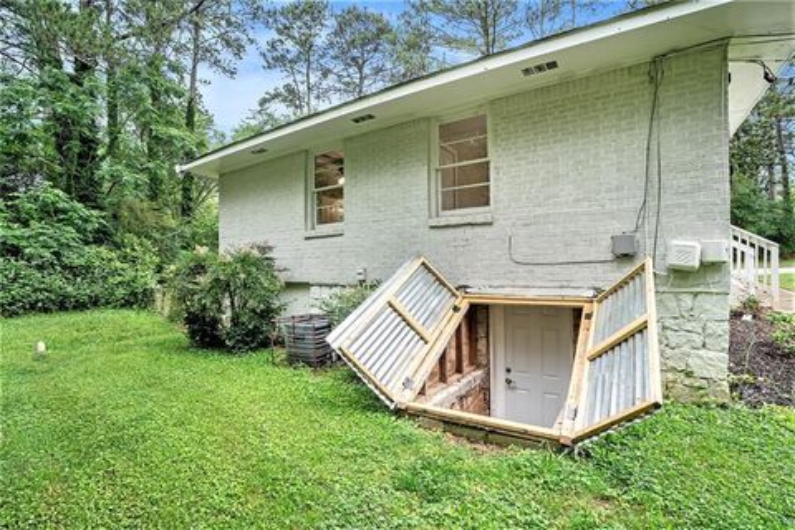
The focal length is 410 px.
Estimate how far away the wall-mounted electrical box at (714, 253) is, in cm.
440.2
